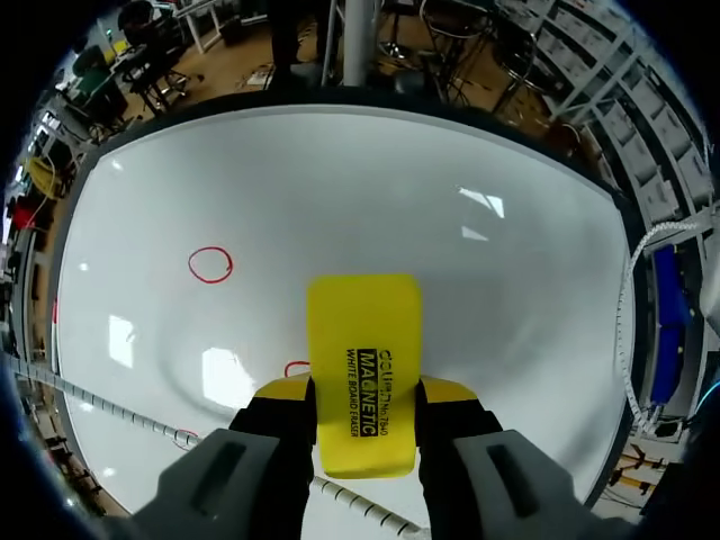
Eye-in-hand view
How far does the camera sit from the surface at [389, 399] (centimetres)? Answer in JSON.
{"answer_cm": 8.7}
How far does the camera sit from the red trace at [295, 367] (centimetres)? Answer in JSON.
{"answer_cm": 13.7}
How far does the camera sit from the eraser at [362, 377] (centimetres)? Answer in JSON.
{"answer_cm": 8.8}
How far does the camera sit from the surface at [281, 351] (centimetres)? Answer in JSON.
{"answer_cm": 13.9}
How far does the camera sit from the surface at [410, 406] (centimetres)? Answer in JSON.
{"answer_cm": 8.7}
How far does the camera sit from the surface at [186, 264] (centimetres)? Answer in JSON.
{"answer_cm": 14.4}
